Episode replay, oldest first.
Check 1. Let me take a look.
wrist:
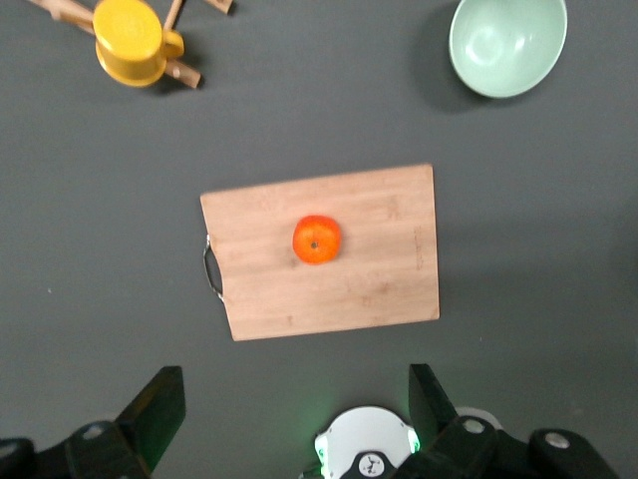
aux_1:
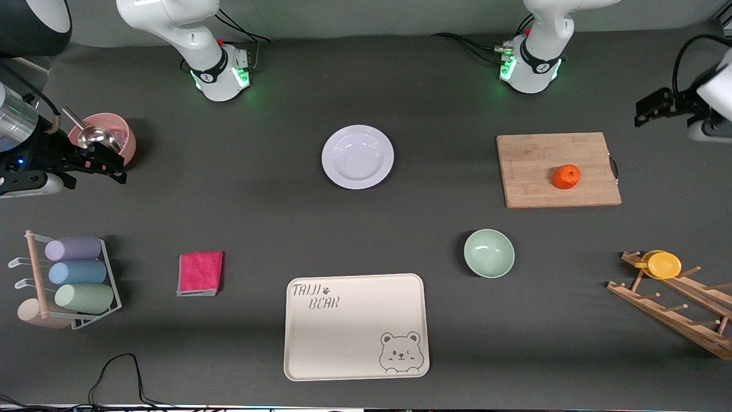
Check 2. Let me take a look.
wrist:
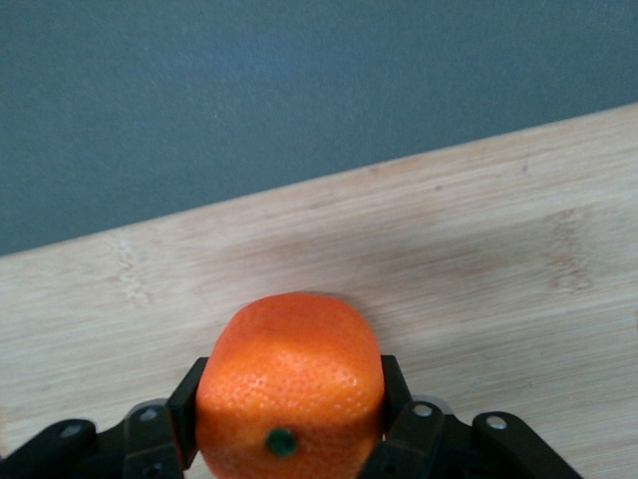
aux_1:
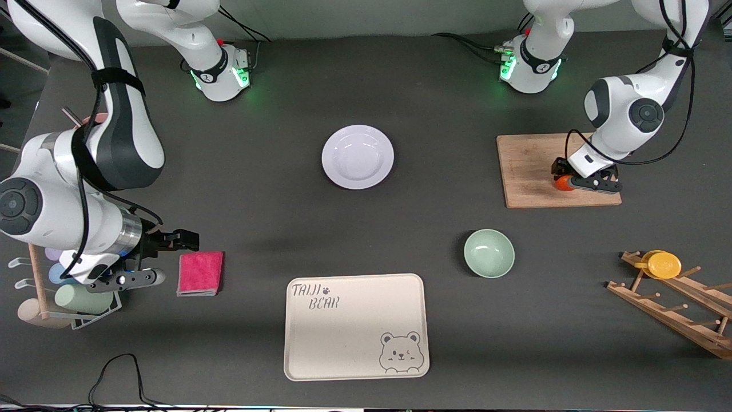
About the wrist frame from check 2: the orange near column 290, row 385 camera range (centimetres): 11
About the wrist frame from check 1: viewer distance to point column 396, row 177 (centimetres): 54
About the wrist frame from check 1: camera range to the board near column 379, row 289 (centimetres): 59
